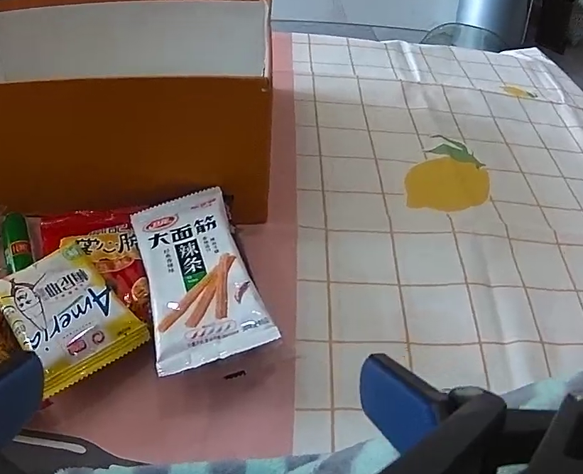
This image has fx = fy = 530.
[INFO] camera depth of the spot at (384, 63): 23.3 in
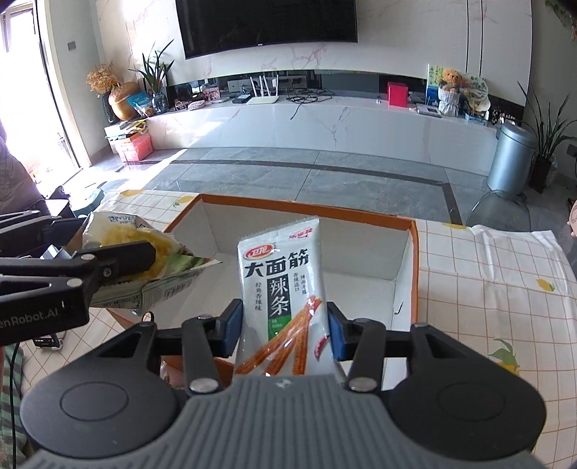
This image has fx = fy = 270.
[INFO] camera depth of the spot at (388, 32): 43.8 in
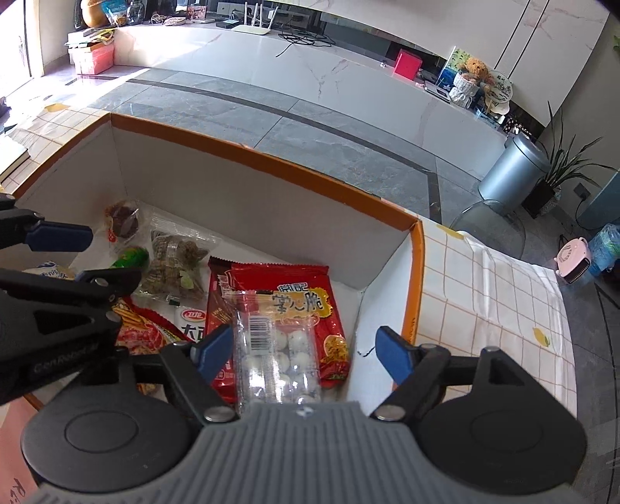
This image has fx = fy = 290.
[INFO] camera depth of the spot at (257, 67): 48.6 in
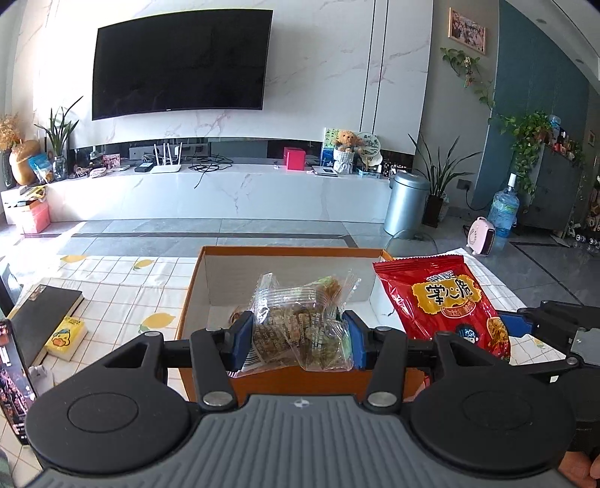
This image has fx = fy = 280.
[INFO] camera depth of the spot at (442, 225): 78.0 in
